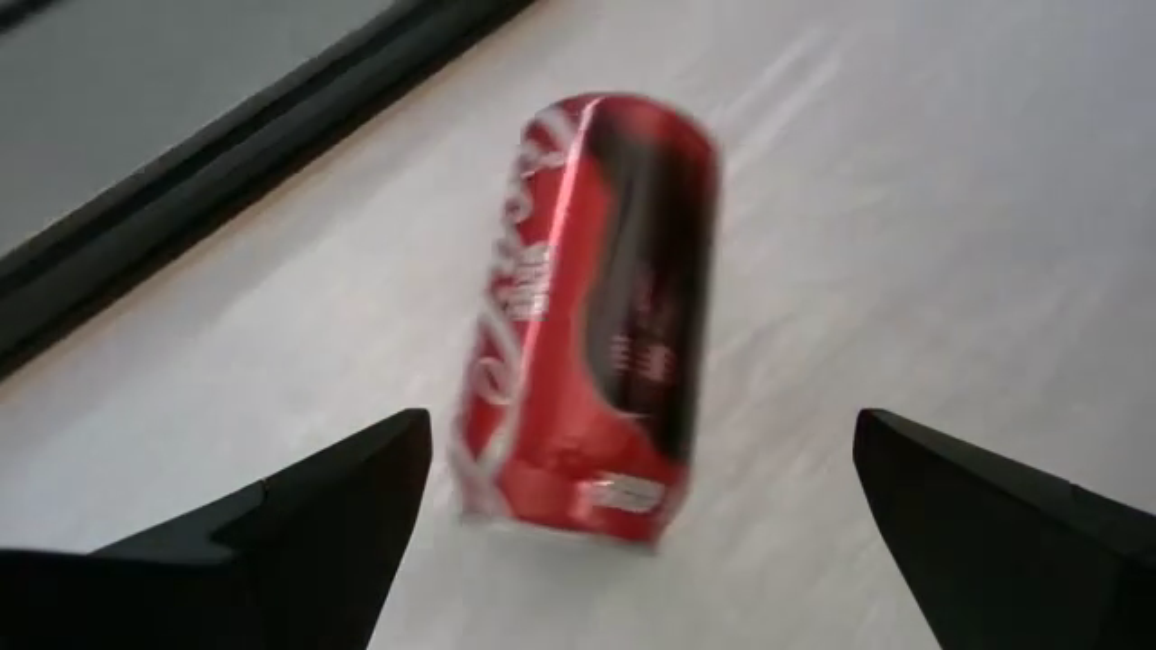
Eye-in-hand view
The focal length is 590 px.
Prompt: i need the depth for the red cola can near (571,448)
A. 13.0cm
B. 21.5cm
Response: A

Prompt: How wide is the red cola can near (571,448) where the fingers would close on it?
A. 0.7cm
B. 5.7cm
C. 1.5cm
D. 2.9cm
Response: B

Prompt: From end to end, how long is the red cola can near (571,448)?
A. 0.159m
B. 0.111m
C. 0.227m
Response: B

